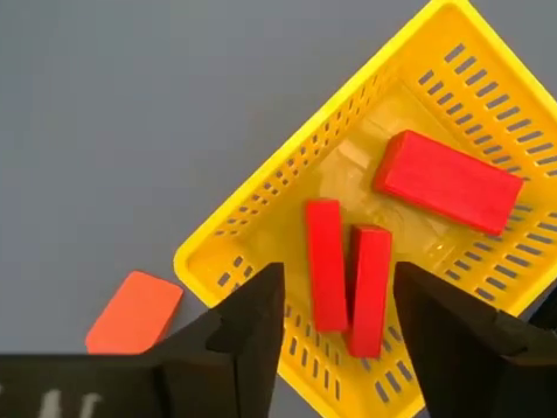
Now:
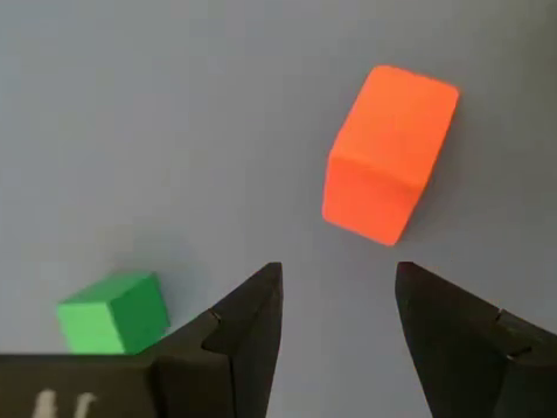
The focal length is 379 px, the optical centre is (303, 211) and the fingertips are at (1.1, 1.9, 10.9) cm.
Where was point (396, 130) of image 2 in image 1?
[135, 318]
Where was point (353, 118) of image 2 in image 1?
[107, 310]
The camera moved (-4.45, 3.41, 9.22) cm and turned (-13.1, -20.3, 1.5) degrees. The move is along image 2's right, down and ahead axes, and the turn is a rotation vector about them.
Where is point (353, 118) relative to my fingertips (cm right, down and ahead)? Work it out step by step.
Match in image 1: (107, 310)
Lens distortion: small
With the camera's turn undone = (107, 310) rotated by (13.1, 20.3, -1.5) degrees = (261, 218)
Shift in y = 218 − 118 = 100 px
Pixels from centre = 218 − 211 = 7 px
Depth = (focal length × move down − pixels from centre × move ahead) ÷ shift = (379 × 3.41 − 7 × 9.22) ÷ 100 = (1292.39 − 64.54) ÷ 100 = 1227.85 ÷ 100 = 12.3 cm
Right of the camera = (x − centre x) × depth ÷ focal length = (353 − 303) × 12.3 ÷ 379 = 1.6 cm
Down from the camera = (y − centre y) × depth ÷ focal length = (118 − 211) × 12.3 ÷ 379 = -3.0 cm
Offset = (right, down, depth) − fingertips = (1.6, -3.0, 12.3) − (1.1, 1.9, 10.9) = (0.5, -4.9, 1.4) cm
Between the fingers? no
